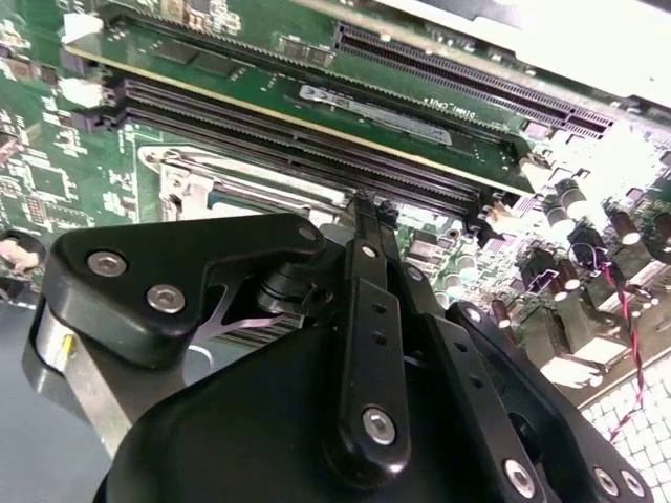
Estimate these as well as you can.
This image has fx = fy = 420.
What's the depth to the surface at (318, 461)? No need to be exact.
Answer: 6 centimeters
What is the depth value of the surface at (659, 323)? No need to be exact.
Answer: 16 centimeters
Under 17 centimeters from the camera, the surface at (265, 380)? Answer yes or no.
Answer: Yes
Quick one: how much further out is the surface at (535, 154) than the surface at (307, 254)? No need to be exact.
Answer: 4 centimeters
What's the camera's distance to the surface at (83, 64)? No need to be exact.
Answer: 12 centimeters
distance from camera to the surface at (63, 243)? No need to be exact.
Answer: 7 centimeters
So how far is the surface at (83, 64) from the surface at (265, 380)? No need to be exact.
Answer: 11 centimeters
